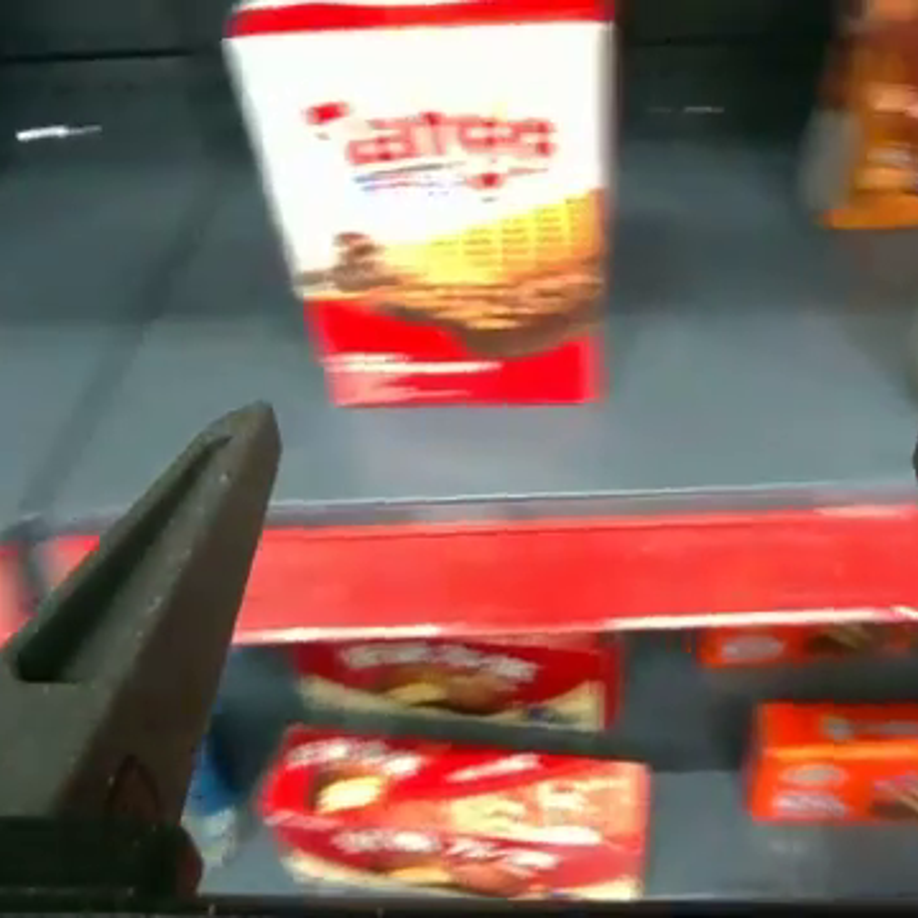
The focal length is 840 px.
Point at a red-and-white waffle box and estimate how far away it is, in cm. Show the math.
Pixel: (511, 679)
Edges: (299, 682), (618, 682)
Apparent span = 618 − 299 = 319 px
Actual span ≈ 27.1 cm
Depth = focal length × actual span ÷ apparent span = 840 × 27.1 ÷ 319 = 71.4 cm
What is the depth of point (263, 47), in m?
0.254
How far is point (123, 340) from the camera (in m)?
0.378
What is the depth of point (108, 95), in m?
0.474
